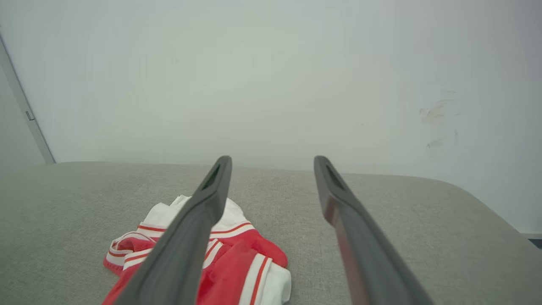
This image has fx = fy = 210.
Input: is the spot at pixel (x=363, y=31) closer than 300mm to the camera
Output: no
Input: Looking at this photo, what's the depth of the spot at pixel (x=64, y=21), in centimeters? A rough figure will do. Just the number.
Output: 61
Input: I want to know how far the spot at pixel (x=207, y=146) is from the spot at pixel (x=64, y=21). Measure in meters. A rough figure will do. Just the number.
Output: 0.59
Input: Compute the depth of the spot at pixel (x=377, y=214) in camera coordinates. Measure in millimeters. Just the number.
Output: 329
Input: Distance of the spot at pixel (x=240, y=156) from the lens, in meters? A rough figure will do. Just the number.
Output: 0.68
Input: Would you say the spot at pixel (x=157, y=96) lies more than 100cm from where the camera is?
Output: no
